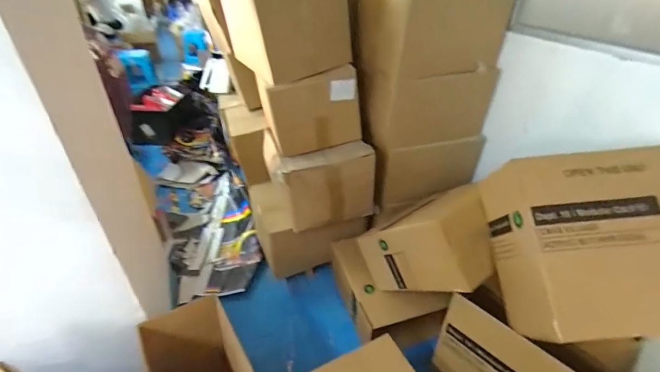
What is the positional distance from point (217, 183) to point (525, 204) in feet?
6.257

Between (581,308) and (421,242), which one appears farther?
(421,242)

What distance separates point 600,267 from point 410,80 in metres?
1.048

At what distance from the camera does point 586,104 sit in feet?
4.095

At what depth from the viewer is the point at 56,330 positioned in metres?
0.965

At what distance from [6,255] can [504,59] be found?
177.8 centimetres

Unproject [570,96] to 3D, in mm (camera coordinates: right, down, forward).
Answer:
(881, -329, 1275)

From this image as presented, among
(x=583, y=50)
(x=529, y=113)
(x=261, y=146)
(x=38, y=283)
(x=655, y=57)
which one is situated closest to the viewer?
(x=38, y=283)

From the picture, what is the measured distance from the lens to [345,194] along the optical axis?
1499 mm

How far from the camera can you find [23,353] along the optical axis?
953mm

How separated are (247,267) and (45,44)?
4.157 feet

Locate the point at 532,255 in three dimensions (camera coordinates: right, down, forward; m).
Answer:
(0.533, 0.183, 0.915)

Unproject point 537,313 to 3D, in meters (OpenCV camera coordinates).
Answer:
(0.538, 0.329, 0.902)

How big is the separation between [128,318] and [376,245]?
2.808 feet

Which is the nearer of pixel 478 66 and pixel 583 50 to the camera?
pixel 583 50

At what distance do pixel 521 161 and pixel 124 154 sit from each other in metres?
1.714

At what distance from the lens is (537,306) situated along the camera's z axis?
905 millimetres

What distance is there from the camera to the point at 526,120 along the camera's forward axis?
4.699ft

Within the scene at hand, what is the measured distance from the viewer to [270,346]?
5.004ft

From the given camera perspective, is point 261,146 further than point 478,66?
Yes

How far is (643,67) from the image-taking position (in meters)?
1.092

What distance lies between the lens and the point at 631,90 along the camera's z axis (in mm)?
1143

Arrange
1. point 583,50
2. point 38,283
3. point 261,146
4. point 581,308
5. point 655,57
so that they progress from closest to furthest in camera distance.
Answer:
point 581,308
point 38,283
point 655,57
point 583,50
point 261,146
